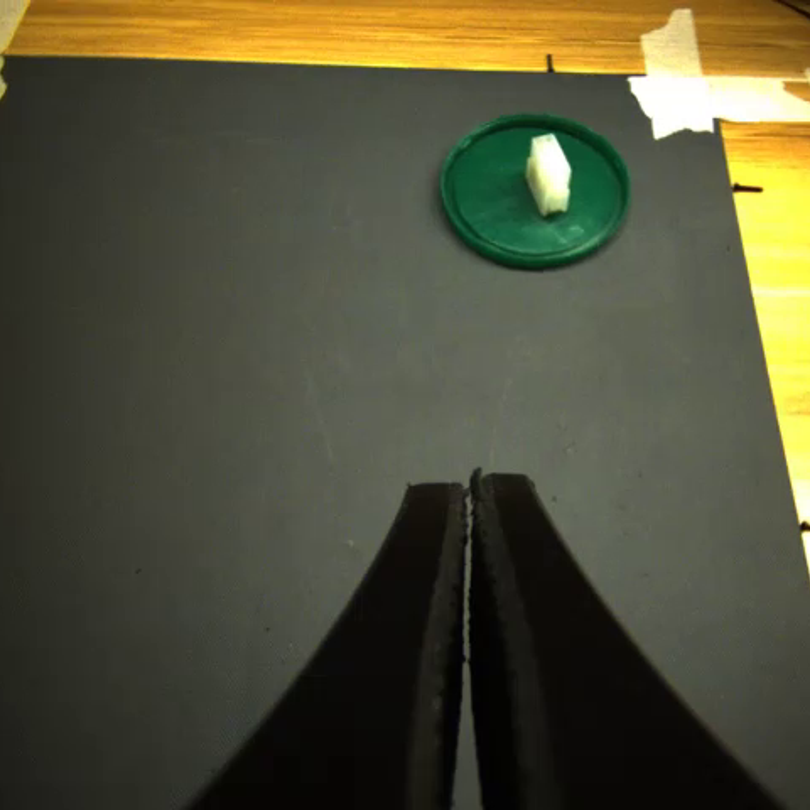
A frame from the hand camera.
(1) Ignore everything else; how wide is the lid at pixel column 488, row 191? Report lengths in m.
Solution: 0.074 metres.
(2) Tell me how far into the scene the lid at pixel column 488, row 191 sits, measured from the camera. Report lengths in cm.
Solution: 40.0 centimetres.
